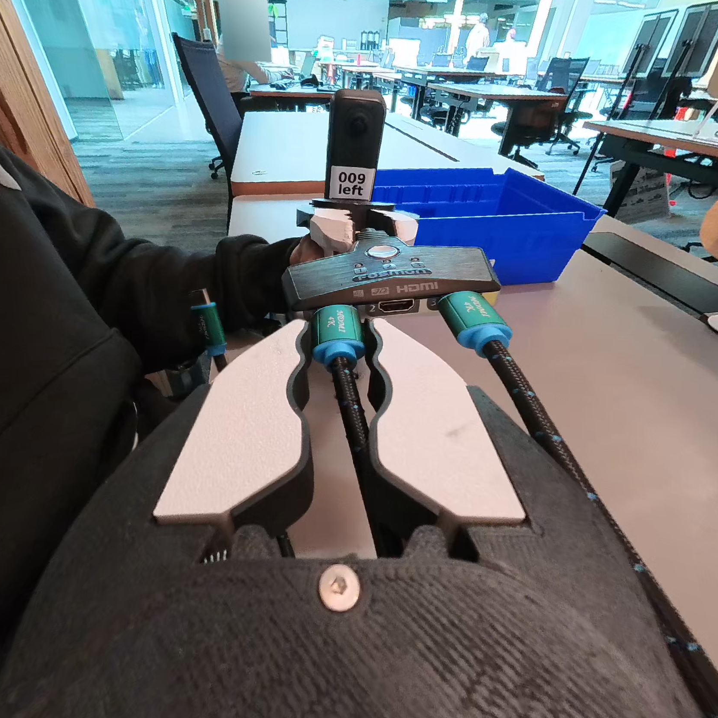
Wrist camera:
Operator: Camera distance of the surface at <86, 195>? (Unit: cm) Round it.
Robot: 71cm
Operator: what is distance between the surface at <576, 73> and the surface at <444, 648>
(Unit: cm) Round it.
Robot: 464cm
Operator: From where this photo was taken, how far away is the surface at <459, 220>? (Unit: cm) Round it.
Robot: 39cm
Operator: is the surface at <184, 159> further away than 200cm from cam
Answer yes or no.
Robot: yes
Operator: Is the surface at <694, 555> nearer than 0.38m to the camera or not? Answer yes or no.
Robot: yes
